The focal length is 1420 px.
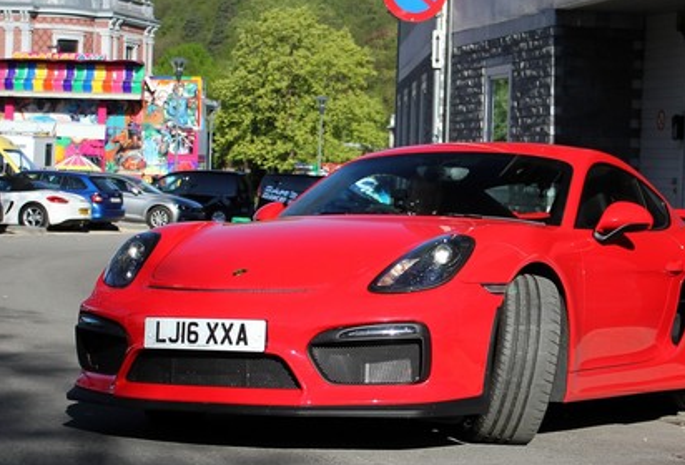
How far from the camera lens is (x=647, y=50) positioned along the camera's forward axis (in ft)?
55.8

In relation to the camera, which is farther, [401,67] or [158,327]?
[401,67]

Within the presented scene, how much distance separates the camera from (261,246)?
20.5 ft

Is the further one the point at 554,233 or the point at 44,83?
the point at 44,83

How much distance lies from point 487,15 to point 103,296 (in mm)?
14435

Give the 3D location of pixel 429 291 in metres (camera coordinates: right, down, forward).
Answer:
(0.36, 0.24, 5.82)

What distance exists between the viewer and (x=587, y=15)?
16776 mm

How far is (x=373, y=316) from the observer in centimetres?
571

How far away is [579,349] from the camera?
6.51 meters

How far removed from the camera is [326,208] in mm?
7175

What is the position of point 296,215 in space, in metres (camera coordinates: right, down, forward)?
(-0.23, -0.09, 7.16)

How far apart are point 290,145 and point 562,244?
72352mm

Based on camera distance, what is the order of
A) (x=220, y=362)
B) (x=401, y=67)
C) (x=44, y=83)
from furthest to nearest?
1. (x=44, y=83)
2. (x=401, y=67)
3. (x=220, y=362)

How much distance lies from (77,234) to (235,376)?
2738 cm

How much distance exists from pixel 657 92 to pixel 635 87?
400 millimetres

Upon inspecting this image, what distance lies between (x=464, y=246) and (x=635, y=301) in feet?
4.47

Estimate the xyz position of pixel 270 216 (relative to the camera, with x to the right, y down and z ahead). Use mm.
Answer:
(-376, -82, 7368)

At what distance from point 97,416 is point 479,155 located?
233cm

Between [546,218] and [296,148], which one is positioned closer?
[546,218]

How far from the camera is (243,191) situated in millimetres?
38325

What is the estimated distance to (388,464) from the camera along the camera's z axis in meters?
5.82

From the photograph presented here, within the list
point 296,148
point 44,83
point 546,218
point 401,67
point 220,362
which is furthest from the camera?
point 296,148

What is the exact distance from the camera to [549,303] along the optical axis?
20.5 ft
